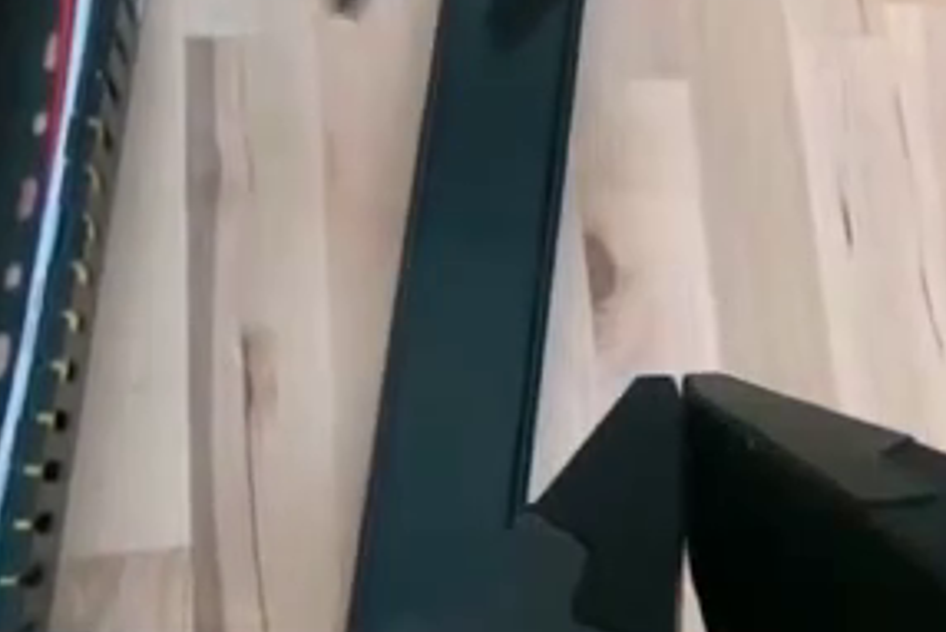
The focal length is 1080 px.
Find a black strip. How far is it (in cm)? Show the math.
Location: (484, 213)
Edges: (411, 217), (555, 238)
Size in pixels = √((555 - 411)² + (238 - 217)²) = 146 px
Physical size ≈ 5.0 cm
Distance from the camera = focal length · physical size / size in pixels = 1080 · 5.0 / 146 = 37.0 cm
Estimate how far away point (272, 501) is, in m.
0.333
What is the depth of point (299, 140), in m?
0.361
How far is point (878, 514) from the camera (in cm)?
6.4
